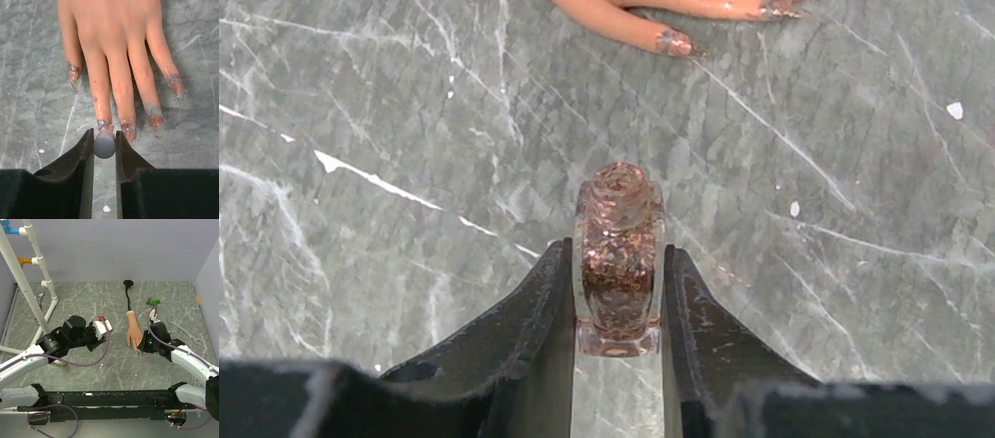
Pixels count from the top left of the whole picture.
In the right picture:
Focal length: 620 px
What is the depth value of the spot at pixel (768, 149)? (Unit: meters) The depth is 0.354m.
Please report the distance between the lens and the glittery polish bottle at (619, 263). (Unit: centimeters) About 13.3cm from the camera.
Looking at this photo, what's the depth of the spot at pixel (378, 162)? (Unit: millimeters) Its depth is about 409mm.
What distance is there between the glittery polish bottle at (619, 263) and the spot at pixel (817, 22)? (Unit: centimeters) It comes to 28.7cm.
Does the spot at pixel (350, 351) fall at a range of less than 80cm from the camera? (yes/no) Yes
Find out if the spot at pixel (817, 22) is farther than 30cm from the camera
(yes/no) Yes
